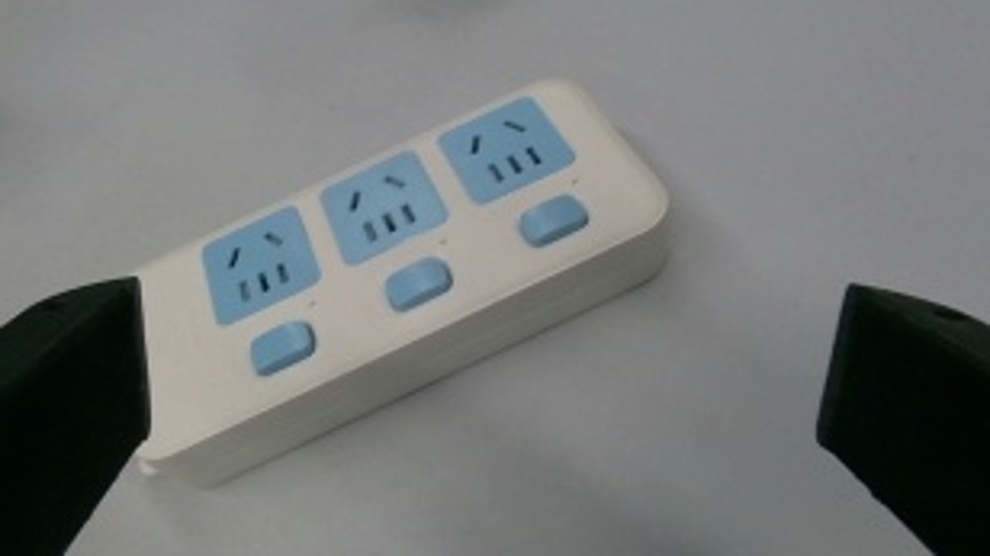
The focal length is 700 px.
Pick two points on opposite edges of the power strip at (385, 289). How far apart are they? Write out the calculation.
Real size ≈ 7.3 cm
Opposite edges: (332, 177), (428, 381)
Size in the image = √((428 - 332)² + (381 - 177)²) = 225 px
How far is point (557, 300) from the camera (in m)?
0.199
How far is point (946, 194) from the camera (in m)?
0.200
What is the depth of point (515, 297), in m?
0.191
